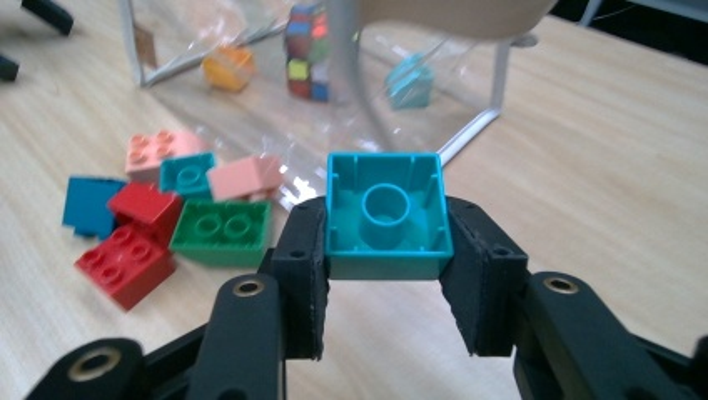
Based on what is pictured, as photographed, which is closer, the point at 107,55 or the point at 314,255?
the point at 314,255

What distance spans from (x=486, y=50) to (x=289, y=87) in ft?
0.72

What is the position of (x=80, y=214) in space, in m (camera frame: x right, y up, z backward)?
(-0.152, -0.007, -0.202)

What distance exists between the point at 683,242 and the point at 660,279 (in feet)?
0.13

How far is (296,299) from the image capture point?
0.241 ft

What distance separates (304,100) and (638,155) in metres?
0.27

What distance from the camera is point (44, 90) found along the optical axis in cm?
30.2

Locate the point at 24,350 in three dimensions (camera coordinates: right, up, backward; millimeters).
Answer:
(-157, -72, -173)

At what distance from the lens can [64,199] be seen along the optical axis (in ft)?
0.76

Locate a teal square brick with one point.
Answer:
(386, 219)

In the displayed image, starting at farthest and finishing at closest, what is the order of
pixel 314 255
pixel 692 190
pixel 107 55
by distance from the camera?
pixel 107 55 > pixel 692 190 > pixel 314 255

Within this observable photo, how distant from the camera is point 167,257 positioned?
19.7cm

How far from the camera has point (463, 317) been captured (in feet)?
0.27

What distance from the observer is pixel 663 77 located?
0.36 metres

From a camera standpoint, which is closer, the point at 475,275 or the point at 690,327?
the point at 475,275

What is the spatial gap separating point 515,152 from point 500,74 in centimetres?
6.2

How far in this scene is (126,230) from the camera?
19.2 centimetres

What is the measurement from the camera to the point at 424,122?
296 mm
